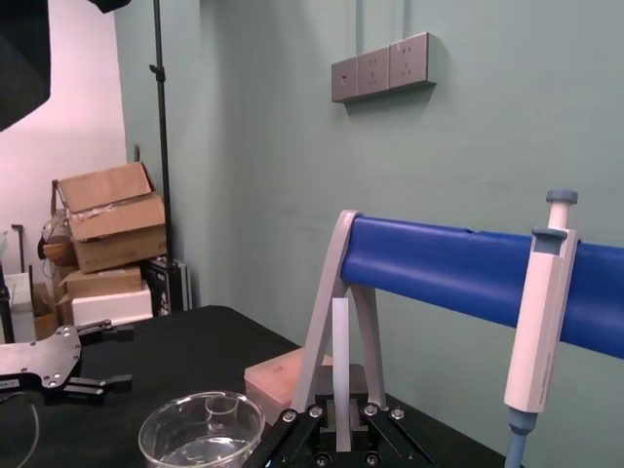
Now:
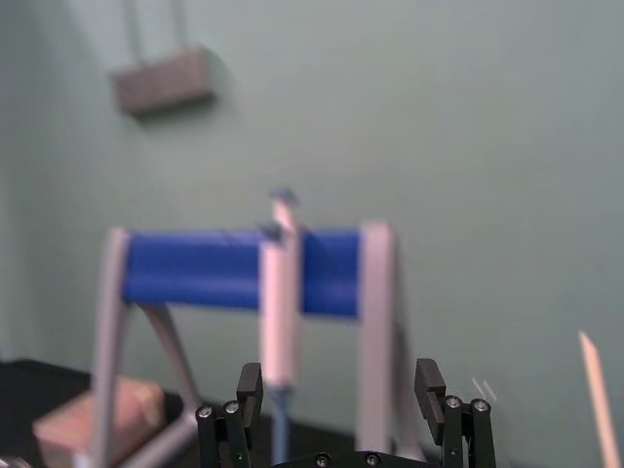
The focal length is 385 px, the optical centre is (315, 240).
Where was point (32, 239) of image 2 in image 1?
[241, 207]
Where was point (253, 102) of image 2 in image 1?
[475, 93]
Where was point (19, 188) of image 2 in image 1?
[238, 163]
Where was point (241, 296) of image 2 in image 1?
[473, 301]
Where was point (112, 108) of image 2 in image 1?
[326, 96]
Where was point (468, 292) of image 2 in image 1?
out of view
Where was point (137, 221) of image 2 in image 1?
[331, 204]
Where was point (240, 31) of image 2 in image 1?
[473, 16]
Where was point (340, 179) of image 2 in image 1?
[571, 186]
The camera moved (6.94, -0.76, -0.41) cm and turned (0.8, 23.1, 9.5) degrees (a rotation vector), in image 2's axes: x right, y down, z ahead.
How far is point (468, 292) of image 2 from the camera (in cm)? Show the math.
Match in image 1: out of view, so can't triangulate
Estimated depth ≈ 60.9 cm
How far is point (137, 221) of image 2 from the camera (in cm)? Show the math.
Match in image 1: (331, 204)
Lens distortion: small
Corrected for the turn = (331, 204) rotated by (-0.8, -23.1, -9.5) degrees = (164, 218)
Disparity in x = 164 − 137 = 27 px
Pixels from centre = 164 − 315 = -151 px
Depth = (focal length × move right − pixels from centre × move ahead) / disparity = (385 × 6.94 − (-151) × (-0.41)) / 27 = (2671.9 − 61.91) / 27 = 2609.99 / 27 = 96.7 cm
